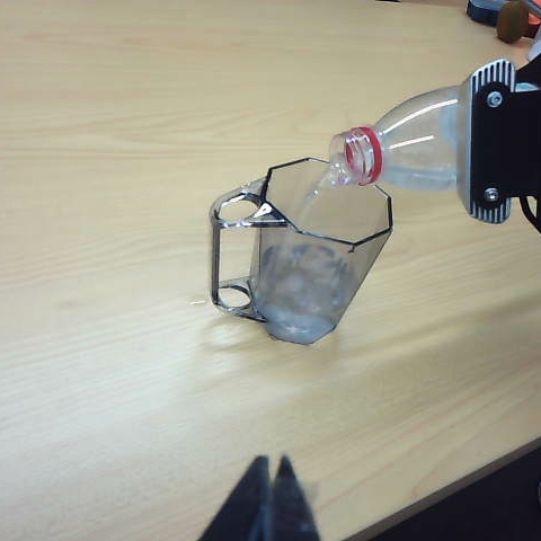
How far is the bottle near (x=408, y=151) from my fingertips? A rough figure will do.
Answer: 22 centimetres
